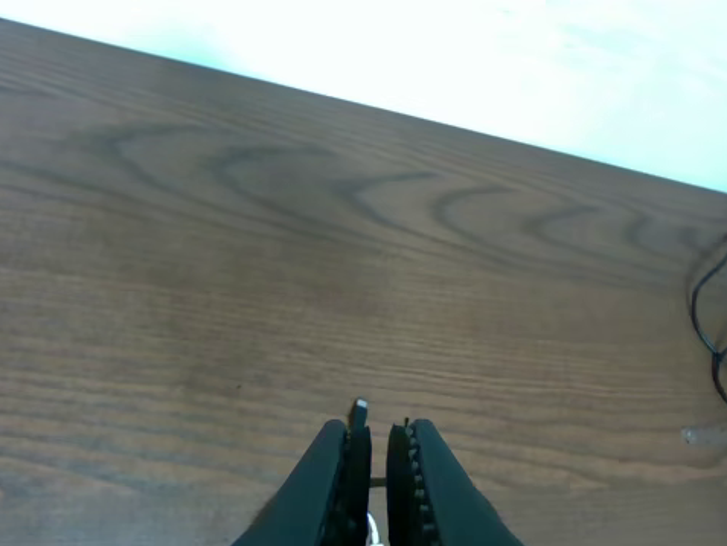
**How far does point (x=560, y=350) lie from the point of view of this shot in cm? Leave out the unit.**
46.1

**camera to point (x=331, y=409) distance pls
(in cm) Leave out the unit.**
37.5

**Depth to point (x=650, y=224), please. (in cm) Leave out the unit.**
56.6

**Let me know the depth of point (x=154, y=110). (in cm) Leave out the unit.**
41.8

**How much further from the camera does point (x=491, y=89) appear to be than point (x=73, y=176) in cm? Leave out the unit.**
9.6

